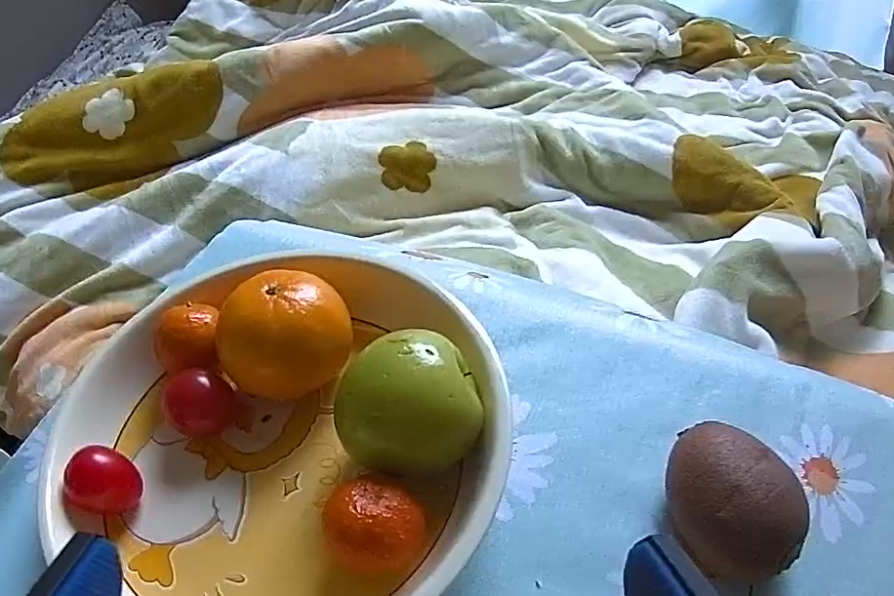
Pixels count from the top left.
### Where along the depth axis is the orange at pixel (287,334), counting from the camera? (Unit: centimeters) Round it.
That's 24 centimeters.

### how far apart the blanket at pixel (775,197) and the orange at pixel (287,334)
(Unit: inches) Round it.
22 inches

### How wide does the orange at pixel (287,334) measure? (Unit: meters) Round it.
I'd estimate 0.06 meters.

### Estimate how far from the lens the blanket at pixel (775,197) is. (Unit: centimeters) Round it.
I'd say 50 centimeters.

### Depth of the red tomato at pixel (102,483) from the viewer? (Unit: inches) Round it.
Around 9 inches.

